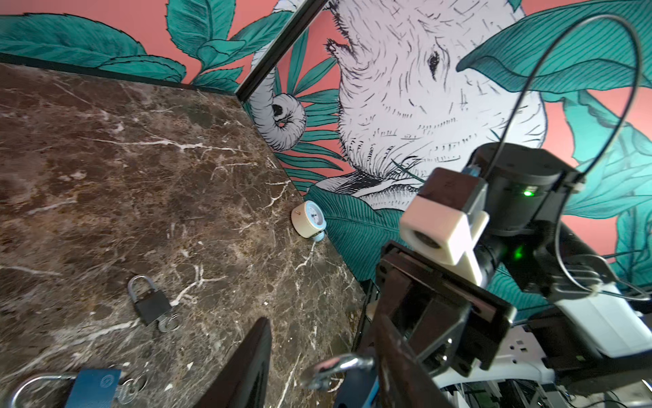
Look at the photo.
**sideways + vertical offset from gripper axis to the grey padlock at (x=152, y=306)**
left: 20.8 cm / down: 15.9 cm

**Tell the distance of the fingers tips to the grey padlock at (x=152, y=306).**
around 29.8 cm

